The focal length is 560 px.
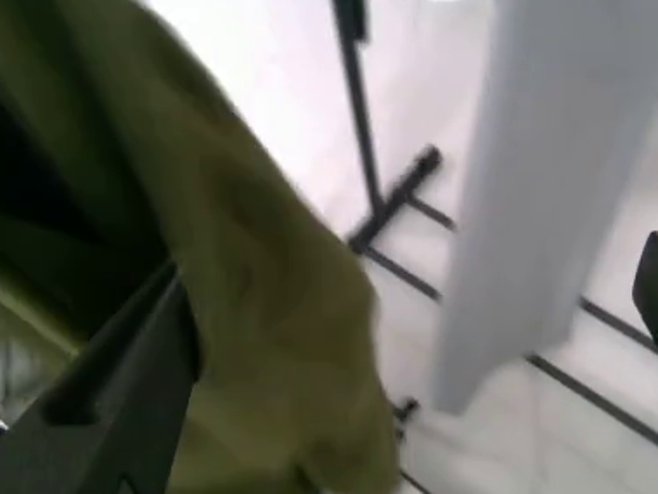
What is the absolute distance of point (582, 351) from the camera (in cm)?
95.0

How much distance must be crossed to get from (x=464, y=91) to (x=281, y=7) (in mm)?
563

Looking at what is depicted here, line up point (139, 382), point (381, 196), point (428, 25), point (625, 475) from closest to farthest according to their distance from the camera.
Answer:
1. point (139, 382)
2. point (625, 475)
3. point (381, 196)
4. point (428, 25)

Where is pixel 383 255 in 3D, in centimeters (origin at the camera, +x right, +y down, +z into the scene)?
(11.3, 1.7, 111.4)

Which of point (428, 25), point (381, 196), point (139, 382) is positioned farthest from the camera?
point (428, 25)

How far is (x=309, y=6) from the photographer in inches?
59.04

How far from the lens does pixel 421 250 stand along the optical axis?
43.65 inches

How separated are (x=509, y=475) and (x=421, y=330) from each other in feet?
0.965

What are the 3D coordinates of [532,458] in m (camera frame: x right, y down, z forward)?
(0.339, 0.351, 0.884)

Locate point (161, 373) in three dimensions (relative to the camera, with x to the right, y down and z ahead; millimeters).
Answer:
(-29, 23, 103)

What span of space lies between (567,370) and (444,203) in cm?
41.6

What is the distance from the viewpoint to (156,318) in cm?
10.3

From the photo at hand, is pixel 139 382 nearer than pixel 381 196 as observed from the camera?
Yes

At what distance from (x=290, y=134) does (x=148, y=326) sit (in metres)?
1.238

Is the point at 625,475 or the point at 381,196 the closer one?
the point at 625,475

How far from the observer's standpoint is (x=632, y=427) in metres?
0.875

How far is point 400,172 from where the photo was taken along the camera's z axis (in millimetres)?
1219

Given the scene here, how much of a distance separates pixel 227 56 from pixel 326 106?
1.044 ft

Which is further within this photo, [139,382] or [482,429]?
[482,429]

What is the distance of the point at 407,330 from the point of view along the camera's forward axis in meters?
1.031

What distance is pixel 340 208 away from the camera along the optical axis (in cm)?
118.9

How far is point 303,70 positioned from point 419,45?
0.292m

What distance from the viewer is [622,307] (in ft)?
3.205
